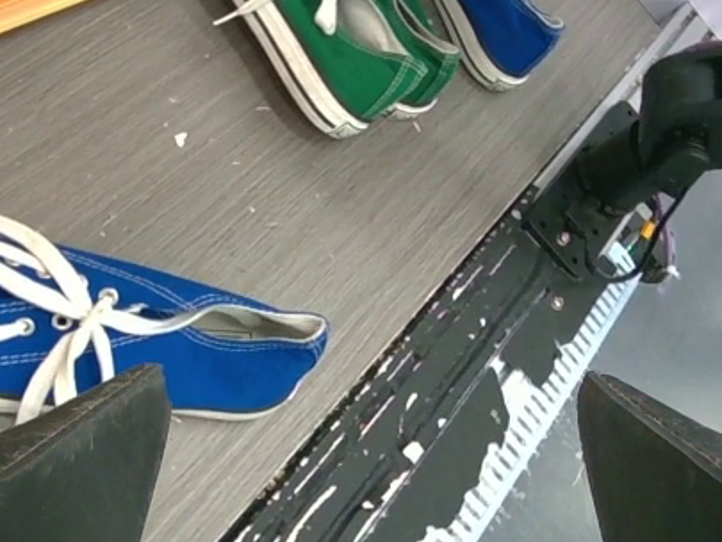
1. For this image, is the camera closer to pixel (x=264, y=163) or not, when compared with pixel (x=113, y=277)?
No.
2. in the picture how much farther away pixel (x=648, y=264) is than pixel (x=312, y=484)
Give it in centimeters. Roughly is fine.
19 cm.
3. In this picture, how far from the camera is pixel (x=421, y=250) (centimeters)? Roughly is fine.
51 cm.
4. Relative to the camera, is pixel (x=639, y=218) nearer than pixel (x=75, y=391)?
No.
